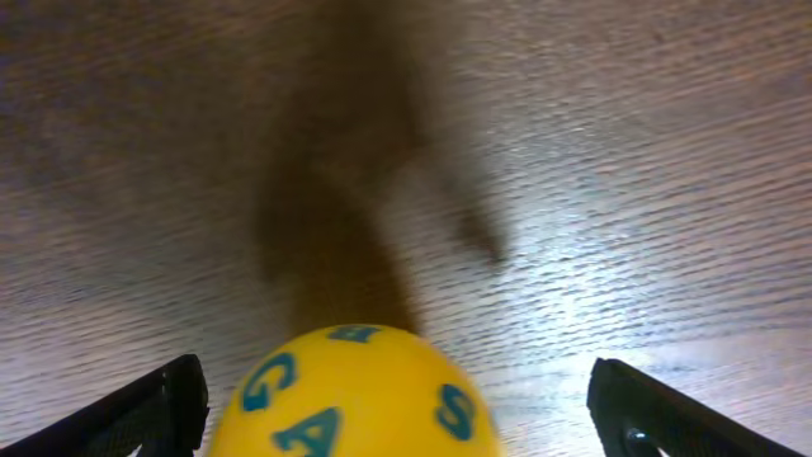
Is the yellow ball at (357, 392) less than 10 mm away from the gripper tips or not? No.
